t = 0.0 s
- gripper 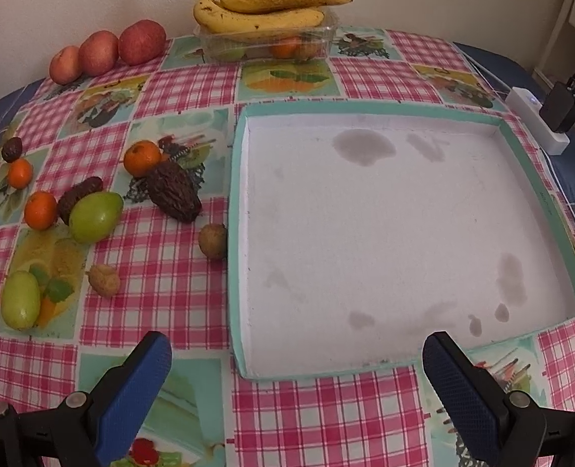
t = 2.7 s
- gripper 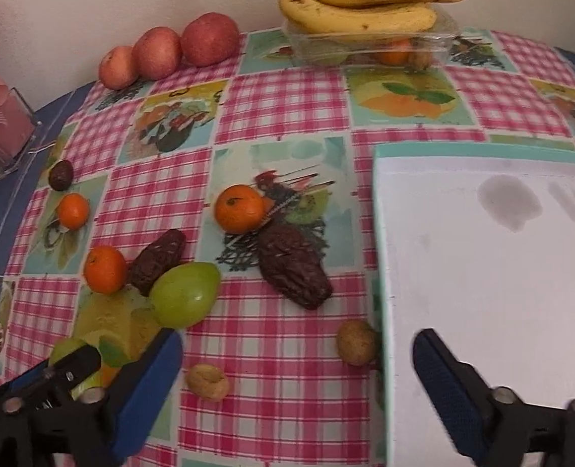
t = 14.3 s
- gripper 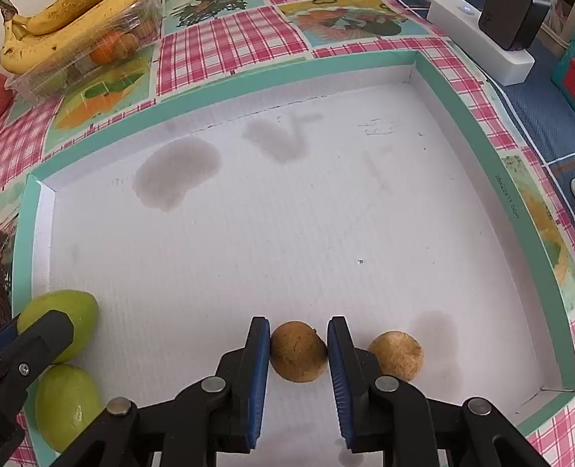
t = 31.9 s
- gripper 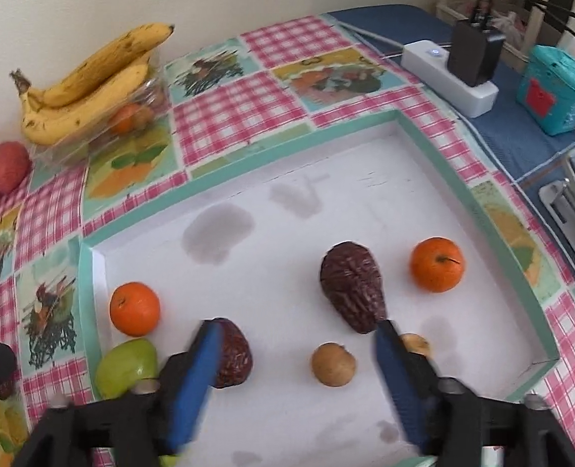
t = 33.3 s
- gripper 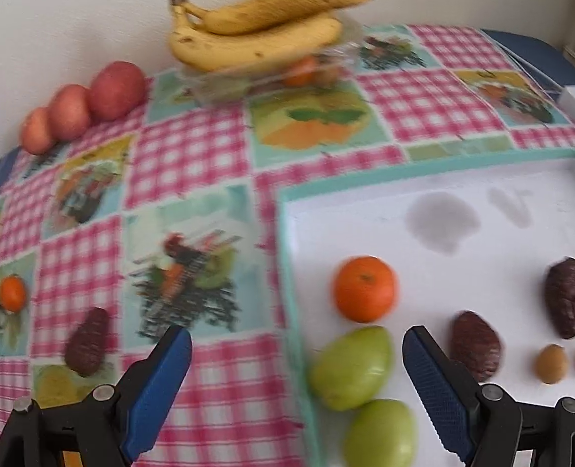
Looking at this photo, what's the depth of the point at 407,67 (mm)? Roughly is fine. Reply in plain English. Along the camera's viewing axis, the point at 407,67 is 303mm out.
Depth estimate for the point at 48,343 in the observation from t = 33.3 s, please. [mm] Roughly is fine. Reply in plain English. Looking through the camera, the point at 48,343 in the observation from t = 33.3 s is about 204mm away.
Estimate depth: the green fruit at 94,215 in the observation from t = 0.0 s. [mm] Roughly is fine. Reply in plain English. The green fruit at 94,215 in the observation from t = 0.0 s has a depth from the camera of 210mm.
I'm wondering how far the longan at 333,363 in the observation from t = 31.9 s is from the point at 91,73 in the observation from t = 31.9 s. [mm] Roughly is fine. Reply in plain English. The longan at 333,363 in the observation from t = 31.9 s lies at a distance from the point at 91,73 in the observation from t = 31.9 s of about 368mm.
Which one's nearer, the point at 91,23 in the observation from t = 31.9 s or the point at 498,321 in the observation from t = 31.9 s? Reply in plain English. Between the point at 498,321 in the observation from t = 31.9 s and the point at 91,23 in the observation from t = 31.9 s, the nearer to the camera turns out to be the point at 498,321 in the observation from t = 31.9 s.
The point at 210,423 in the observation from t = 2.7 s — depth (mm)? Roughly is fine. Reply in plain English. By my estimate, the point at 210,423 in the observation from t = 2.7 s is 165mm from the camera.
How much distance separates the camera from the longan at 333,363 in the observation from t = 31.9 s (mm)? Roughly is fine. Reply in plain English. Looking through the camera, the longan at 333,363 in the observation from t = 31.9 s is about 156mm away.
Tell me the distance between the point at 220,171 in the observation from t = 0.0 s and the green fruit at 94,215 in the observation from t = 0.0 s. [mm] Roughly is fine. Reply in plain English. The green fruit at 94,215 in the observation from t = 0.0 s lies at a distance from the point at 220,171 in the observation from t = 0.0 s of about 116mm.
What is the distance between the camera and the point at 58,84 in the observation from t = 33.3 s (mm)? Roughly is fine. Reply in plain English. From where the picture was taken, the point at 58,84 in the observation from t = 33.3 s is about 338mm away.
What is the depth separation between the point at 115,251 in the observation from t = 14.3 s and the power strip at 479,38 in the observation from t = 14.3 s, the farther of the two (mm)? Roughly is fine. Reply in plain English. Relative to the point at 115,251 in the observation from t = 14.3 s, the power strip at 479,38 in the observation from t = 14.3 s is further back by 29mm.
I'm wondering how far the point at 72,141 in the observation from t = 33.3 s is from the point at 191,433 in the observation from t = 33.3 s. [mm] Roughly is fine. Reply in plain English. The segment joining the point at 191,433 in the observation from t = 33.3 s and the point at 72,141 in the observation from t = 33.3 s has a length of 394mm.
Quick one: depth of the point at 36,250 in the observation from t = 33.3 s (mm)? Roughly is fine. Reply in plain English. The depth of the point at 36,250 in the observation from t = 33.3 s is 254mm.
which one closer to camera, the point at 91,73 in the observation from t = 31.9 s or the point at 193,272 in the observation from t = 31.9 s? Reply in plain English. Of the point at 91,73 in the observation from t = 31.9 s and the point at 193,272 in the observation from t = 31.9 s, the camera is closer to the point at 193,272 in the observation from t = 31.9 s.
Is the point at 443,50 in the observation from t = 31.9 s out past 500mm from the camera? no
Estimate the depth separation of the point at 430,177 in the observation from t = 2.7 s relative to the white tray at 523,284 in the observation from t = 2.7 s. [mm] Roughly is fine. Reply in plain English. The offset in depth of the point at 430,177 in the observation from t = 2.7 s relative to the white tray at 523,284 in the observation from t = 2.7 s is 50mm.
